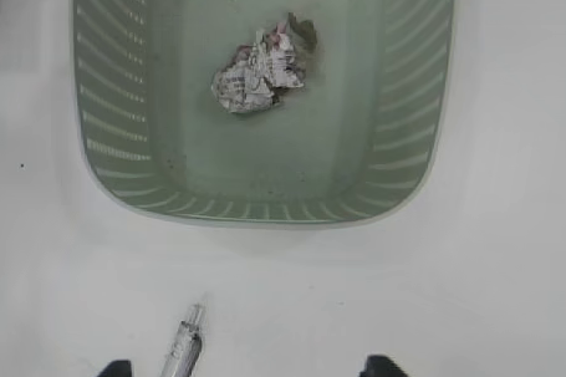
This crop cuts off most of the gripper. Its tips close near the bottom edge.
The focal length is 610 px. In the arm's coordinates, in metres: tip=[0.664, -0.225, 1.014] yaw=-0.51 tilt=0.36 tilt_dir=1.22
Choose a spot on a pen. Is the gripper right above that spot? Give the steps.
Pen: pixel (187, 349)
Where the gripper would land: (258, 263)
Offset right in the picture ≈ -0.039 m
Offset up in the picture ≈ -0.046 m
Picture right, in the arm's axes = (cos(yaw), sin(yaw)) = (cos(-0.51), sin(-0.51)) = (0.873, -0.488)
Picture up, in the arm's axes = (-sin(yaw), cos(yaw)) = (0.488, 0.873)
Move = offset right × picture right + offset up × picture up = -0.039 × (0.873, -0.488) + (-0.046) × (0.488, 0.873) = (-0.056, -0.021) m
Goal = tip + move = (0.664, -0.225) + (-0.056, -0.021) = (0.608, -0.246) m
Length of the move = √((-0.056)² + (-0.021)²) = 0.060 m
Lined up (within 0.02 m)? 0.060 ≥ 0.02, so no
